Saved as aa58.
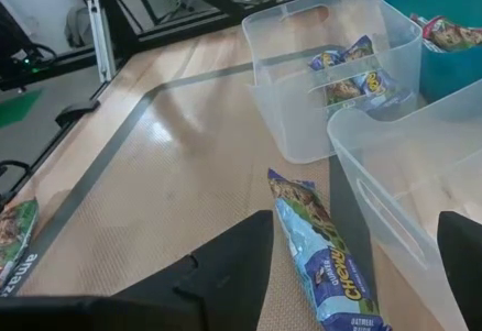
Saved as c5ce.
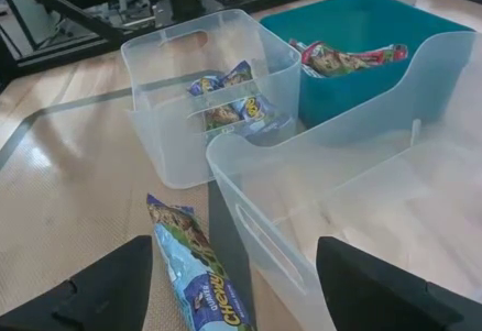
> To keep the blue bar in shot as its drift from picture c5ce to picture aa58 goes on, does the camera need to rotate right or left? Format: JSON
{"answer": "right"}
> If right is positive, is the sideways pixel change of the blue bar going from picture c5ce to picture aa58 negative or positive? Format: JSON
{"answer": "positive"}
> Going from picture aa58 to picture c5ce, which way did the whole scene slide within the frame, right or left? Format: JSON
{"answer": "left"}
